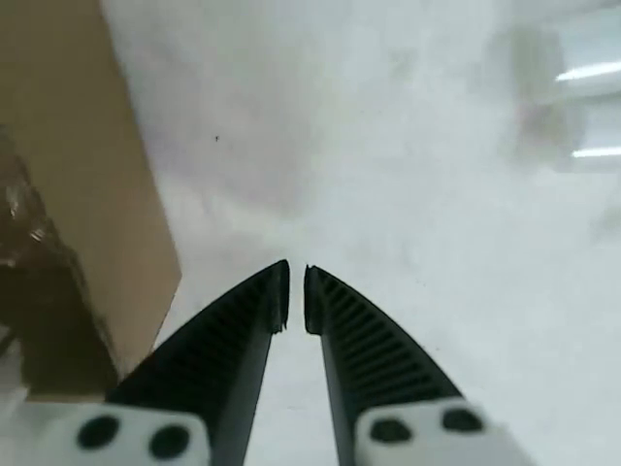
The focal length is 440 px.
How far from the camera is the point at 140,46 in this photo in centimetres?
14.9

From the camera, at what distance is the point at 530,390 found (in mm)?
216

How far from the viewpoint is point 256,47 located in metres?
0.146

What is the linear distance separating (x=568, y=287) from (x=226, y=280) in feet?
0.478

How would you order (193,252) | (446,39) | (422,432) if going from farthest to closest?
(193,252) → (446,39) → (422,432)

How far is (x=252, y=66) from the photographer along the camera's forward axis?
0.489 ft

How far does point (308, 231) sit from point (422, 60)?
76 mm

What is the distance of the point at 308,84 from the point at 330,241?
6.3cm

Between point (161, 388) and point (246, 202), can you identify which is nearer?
point (161, 388)

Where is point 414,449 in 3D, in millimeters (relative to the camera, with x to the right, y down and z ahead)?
(16, 36, 74)

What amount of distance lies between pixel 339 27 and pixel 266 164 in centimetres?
5.4

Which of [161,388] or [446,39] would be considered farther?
[446,39]

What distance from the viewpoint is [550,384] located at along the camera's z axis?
21.3 centimetres

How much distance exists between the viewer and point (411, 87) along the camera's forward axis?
150 mm

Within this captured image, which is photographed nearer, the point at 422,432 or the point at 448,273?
the point at 422,432

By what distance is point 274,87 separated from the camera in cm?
15.2

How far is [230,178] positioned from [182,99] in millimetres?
33

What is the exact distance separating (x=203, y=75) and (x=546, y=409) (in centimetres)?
22.3

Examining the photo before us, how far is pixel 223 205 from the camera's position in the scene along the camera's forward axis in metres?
0.177

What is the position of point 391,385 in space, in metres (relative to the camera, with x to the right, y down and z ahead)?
(0.015, 0.032, 0.092)

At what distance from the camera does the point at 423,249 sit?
0.180m

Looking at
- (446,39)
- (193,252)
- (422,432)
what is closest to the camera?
(422,432)

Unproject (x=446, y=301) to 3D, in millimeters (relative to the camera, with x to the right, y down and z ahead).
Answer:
(56, 30, 192)
